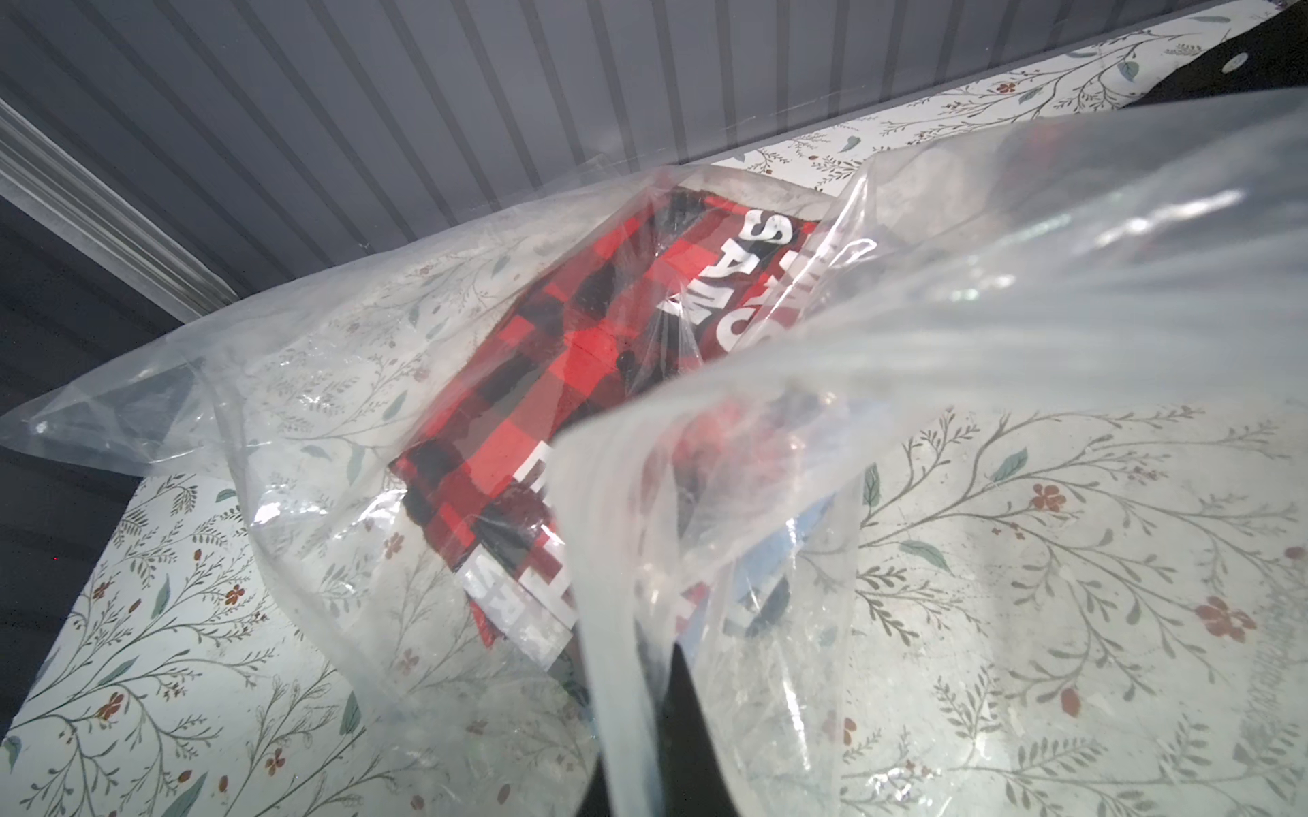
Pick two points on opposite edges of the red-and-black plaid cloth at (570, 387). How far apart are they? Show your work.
True size ≈ 25.7 cm
Edge pixels: (443, 557), (716, 196)
Apparent size = √((716 - 443)² + (557 - 196)²) = 453 px
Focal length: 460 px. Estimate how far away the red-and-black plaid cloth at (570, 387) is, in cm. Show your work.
Depth = focal length · true size / apparent size = 460 · 25.7 / 453 = 26.1 cm
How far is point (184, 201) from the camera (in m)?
0.467
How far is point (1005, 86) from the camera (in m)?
0.433
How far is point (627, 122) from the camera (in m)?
0.468
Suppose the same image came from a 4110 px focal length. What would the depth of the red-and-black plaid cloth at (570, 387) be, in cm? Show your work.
Depth = focal length · true size / apparent size = 4110 · 25.7 / 453 = 233.2 cm
